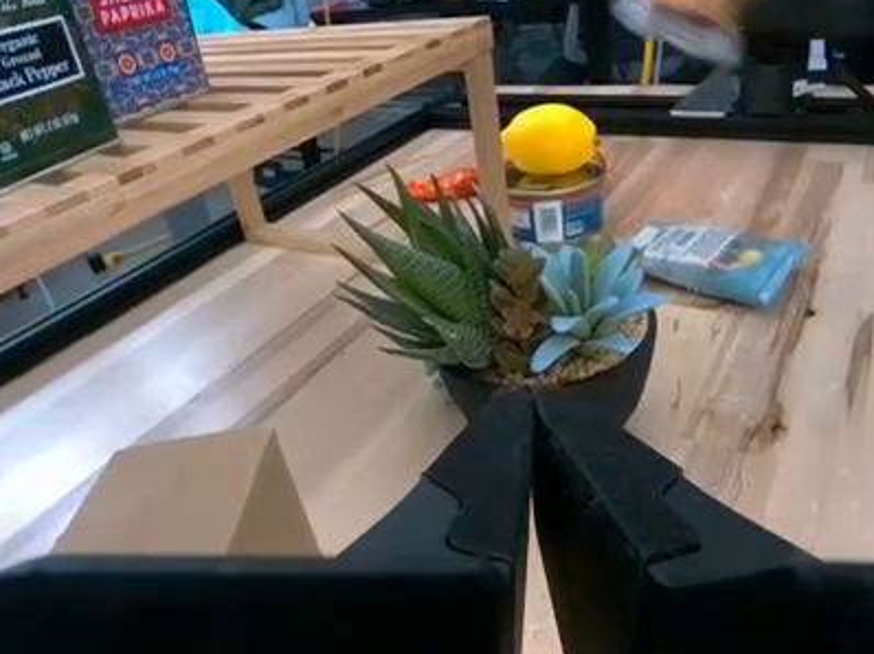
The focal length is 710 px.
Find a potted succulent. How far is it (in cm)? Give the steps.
Position in the image: (523, 317)
Edges: (358, 270), (649, 362)
Size in the image = √((649 − 358)² + (362 − 270)²) = 305 px
True size ≈ 13.0 cm
Distance from the camera = focal length × true size / size in the image = 710 × 13.0 / 305 = 30.3 cm
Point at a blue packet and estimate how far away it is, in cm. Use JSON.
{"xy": [730, 264], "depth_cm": 42.4}
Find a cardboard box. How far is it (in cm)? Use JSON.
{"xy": [192, 494], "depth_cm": 19.2}
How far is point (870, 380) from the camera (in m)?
0.349
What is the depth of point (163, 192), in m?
0.256
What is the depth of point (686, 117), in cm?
69.1
